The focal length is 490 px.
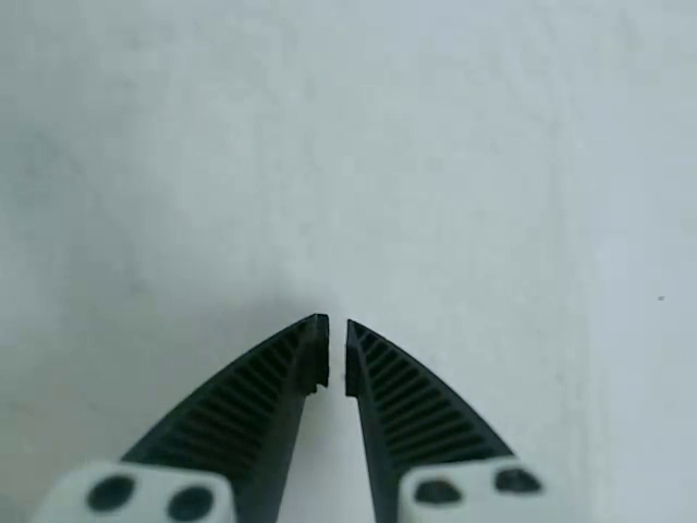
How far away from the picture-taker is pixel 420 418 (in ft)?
0.300

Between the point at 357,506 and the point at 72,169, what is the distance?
0.121 metres

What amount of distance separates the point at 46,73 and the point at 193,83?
0.042 meters

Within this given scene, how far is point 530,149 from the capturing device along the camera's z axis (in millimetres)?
142

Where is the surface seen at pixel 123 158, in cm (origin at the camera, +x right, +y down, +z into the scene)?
(-6.6, -2.9, 13.8)

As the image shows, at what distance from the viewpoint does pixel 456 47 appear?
0.144 m

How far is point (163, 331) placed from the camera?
5.28 inches

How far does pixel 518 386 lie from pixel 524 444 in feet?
0.050

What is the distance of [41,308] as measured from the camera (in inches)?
5.26

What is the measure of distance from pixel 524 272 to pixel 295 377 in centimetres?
7.1

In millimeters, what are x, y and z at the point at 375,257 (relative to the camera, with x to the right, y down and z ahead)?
(5, -1, 137)

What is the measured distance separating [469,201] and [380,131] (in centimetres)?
3.2

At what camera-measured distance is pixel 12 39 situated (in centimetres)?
14.0

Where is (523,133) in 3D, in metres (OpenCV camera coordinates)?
(0.048, -0.037, 0.142)

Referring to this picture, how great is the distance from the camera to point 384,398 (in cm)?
9.8

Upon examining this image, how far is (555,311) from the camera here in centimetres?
13.7

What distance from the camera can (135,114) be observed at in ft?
0.457

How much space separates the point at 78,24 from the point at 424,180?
0.358ft
